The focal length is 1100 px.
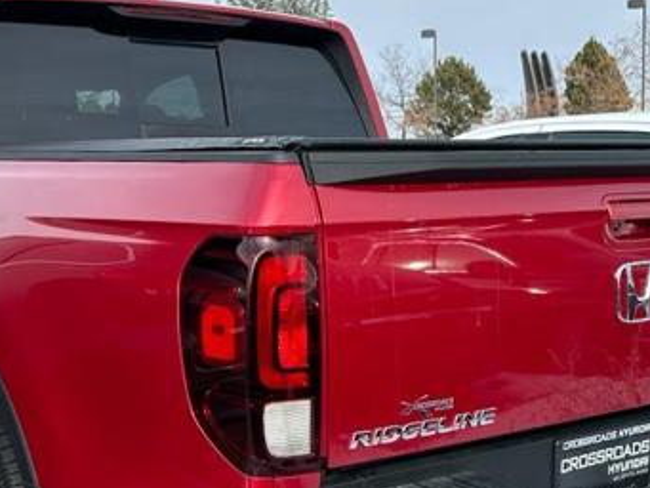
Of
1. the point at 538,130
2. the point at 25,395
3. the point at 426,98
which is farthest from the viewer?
the point at 426,98

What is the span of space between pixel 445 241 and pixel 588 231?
43cm

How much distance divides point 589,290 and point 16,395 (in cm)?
131

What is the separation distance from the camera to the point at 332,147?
2075 millimetres

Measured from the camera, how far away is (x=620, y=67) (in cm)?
3819

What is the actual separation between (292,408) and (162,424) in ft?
0.87

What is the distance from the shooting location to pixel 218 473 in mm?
2029

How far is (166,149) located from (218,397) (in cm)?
56

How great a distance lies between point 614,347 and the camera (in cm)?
254

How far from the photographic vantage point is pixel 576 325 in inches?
96.0

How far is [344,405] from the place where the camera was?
2063 millimetres

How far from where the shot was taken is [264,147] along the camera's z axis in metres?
2.08

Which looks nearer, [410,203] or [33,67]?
[410,203]

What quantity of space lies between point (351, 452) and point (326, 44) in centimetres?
259

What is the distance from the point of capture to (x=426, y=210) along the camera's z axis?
219cm

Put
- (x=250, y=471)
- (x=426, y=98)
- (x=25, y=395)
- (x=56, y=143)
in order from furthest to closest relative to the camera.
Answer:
1. (x=426, y=98)
2. (x=56, y=143)
3. (x=25, y=395)
4. (x=250, y=471)

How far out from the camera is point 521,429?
93.6 inches

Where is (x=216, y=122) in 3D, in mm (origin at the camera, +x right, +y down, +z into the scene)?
(-391, -433, 3990)

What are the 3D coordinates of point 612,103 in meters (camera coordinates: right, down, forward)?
(8.19, -3.96, 32.07)

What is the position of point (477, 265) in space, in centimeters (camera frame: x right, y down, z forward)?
(31, 5, 225)

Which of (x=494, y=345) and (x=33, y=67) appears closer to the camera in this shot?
(x=494, y=345)

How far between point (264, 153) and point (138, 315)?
1.32 ft
